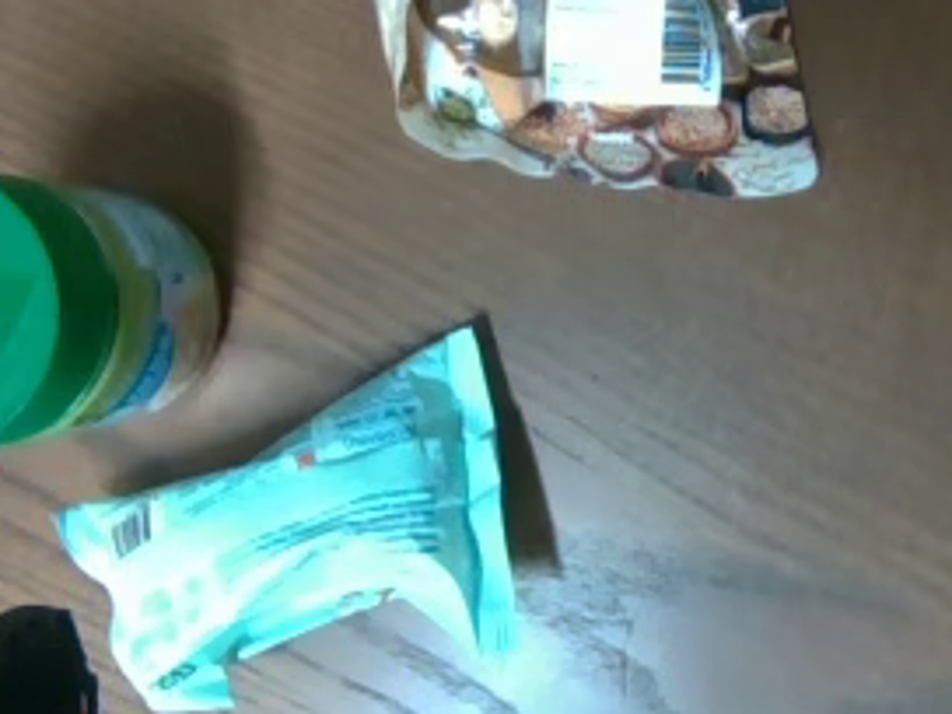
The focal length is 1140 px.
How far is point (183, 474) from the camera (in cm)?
33.6
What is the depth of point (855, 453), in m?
0.32
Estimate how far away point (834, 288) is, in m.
0.32
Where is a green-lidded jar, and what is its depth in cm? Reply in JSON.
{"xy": [8, 313], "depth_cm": 25.5}
